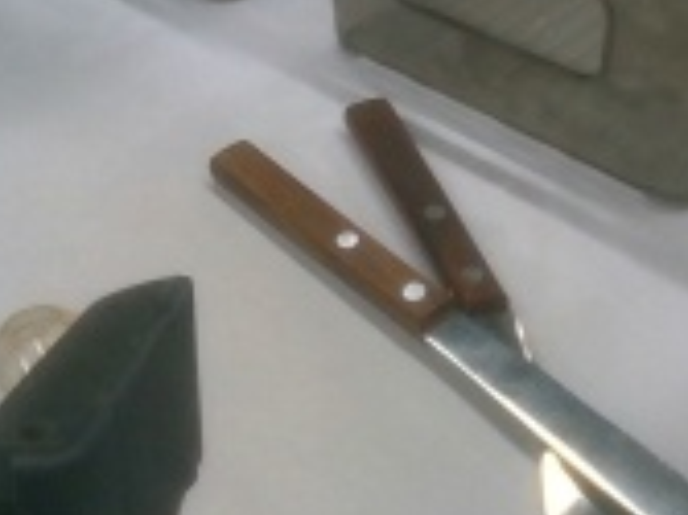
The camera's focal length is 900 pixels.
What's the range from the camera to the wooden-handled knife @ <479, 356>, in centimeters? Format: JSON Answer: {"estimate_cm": 22.2}
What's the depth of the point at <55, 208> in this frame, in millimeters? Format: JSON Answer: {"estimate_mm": 286}
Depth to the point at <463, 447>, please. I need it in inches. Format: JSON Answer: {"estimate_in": 8.4}
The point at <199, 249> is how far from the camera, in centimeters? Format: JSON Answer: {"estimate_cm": 26.8}
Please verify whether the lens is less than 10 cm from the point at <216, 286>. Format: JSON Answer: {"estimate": false}
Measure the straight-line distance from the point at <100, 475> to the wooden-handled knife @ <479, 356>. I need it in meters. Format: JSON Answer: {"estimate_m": 0.160}
